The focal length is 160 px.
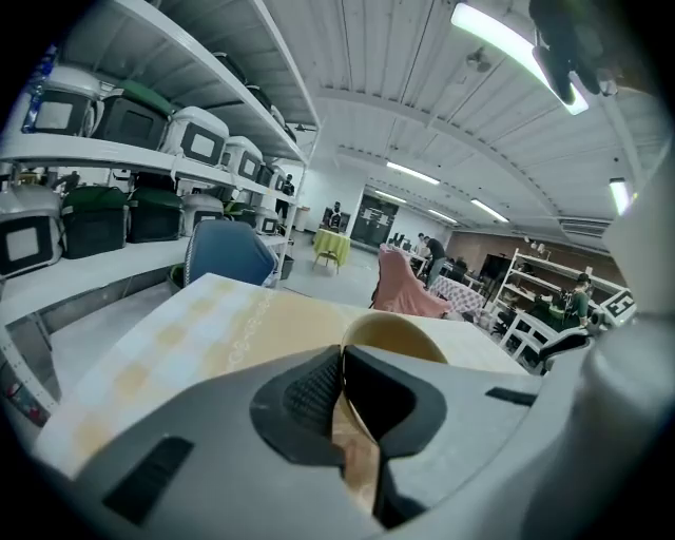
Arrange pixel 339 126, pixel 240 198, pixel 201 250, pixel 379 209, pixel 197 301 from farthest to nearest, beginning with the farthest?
pixel 379 209 → pixel 339 126 → pixel 240 198 → pixel 201 250 → pixel 197 301

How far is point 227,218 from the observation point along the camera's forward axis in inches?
39.78

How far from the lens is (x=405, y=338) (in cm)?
14.1

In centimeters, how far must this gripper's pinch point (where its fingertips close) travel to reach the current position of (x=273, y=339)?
14.3

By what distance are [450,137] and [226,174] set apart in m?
2.820

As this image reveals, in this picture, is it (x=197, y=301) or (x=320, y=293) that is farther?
(x=320, y=293)

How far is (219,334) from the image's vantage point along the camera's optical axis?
175 mm

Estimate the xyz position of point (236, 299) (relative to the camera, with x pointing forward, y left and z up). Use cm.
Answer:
(25.3, 18.1, -5.5)

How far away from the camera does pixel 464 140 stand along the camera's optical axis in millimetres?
1587

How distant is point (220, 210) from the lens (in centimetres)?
92.3

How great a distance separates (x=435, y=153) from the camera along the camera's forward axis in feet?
8.144

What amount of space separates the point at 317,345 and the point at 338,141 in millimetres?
4600

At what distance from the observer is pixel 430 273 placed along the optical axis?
3.985m

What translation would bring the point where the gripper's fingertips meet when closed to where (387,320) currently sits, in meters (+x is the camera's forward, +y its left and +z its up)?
(0.031, -0.037, 0.005)

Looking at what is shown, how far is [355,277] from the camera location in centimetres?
320.7

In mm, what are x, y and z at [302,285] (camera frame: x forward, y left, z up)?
(2191, 511, -241)

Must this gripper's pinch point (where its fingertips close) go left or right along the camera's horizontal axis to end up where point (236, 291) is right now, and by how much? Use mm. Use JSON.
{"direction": "left", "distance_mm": 202}

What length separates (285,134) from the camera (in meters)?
0.918

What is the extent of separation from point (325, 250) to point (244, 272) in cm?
201.0

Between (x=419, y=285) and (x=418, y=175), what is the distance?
9.637ft

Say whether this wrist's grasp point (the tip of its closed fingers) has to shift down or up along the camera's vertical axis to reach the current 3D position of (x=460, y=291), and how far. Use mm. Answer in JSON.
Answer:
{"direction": "down", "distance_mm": 303}

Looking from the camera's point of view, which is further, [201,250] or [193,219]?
[193,219]

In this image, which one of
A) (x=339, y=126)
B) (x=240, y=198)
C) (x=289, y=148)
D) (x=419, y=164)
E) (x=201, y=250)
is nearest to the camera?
(x=201, y=250)

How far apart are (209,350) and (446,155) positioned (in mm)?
3908

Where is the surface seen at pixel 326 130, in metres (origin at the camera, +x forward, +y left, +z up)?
(2.739, 0.258, 2.908)

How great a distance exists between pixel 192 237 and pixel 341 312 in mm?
559

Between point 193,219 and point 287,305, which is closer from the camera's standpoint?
point 287,305
